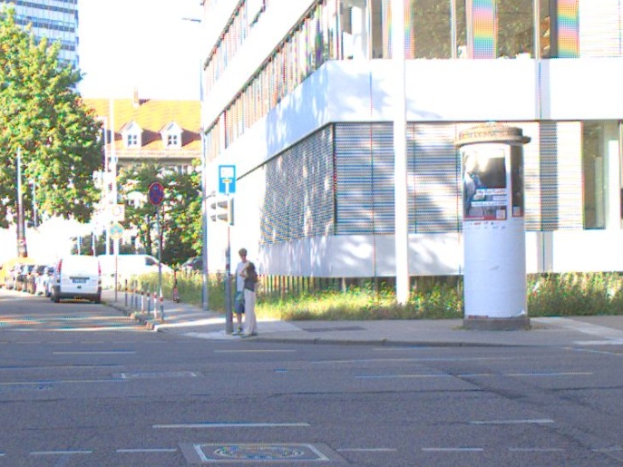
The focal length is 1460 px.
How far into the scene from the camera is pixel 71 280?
57.6 metres

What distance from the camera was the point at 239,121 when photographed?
228 ft

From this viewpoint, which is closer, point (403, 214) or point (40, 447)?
point (40, 447)

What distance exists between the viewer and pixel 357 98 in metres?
42.4

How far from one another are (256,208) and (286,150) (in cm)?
998

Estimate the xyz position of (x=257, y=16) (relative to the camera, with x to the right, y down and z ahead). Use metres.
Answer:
(-2.27, -8.58, 60.81)

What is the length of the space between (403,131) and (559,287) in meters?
6.01

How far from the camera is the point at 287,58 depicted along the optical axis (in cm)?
5239

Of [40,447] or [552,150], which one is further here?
[552,150]

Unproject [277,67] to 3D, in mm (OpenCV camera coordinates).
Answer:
(-1332, -5980, 55585)

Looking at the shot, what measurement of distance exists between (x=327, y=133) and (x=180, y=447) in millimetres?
31886

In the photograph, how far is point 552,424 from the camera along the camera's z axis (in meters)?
13.7

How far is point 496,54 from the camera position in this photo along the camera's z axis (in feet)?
142

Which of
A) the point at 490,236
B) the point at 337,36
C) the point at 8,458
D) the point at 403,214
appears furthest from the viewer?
the point at 337,36

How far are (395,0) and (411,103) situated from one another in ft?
15.3

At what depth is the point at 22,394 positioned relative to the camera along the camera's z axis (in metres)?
17.0

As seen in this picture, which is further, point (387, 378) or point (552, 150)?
point (552, 150)

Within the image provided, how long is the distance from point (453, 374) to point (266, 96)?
4141cm

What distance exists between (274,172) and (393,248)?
14137 mm

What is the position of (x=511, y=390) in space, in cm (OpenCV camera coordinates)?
(232, 174, 1715)

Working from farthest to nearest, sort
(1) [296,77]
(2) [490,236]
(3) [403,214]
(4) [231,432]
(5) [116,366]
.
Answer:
1. (1) [296,77]
2. (3) [403,214]
3. (2) [490,236]
4. (5) [116,366]
5. (4) [231,432]

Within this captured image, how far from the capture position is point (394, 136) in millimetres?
42689

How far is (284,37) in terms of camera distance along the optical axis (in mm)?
51863
